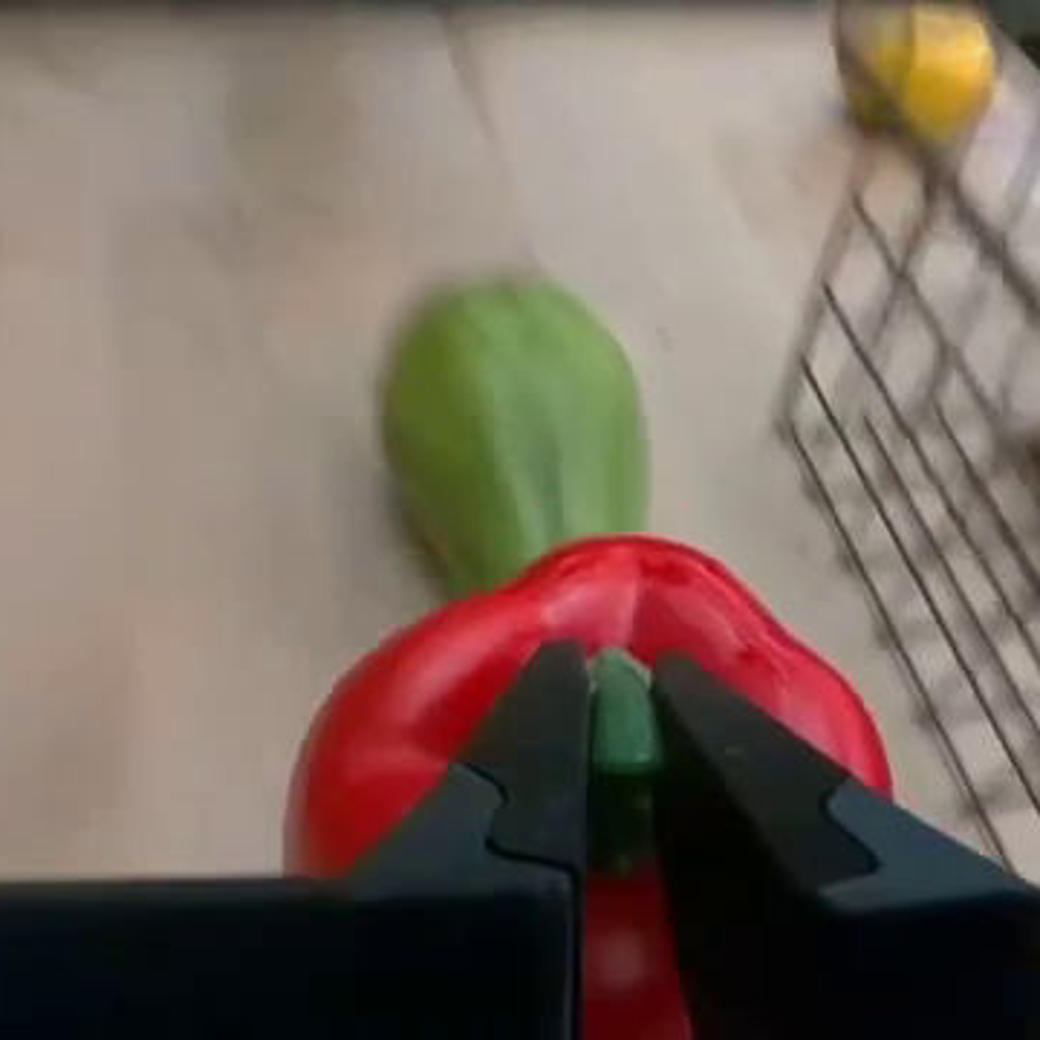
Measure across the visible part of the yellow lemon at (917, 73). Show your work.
Physical size ~ 6.4 cm
Edges: (842, 73), (995, 73)
Apparent size = 995 - 842 = 153 px
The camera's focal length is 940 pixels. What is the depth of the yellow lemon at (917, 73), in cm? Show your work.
Depth = focal length * physical size / apparent size = 940 * 6.4 / 153 = 39.3 cm
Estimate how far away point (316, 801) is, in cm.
11.4
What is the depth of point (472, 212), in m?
0.351
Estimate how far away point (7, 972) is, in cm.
3.5
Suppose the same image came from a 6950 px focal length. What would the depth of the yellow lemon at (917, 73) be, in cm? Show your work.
Depth = focal length * physical size / apparent size = 6950 * 6.4 / 153 = 290.7 cm
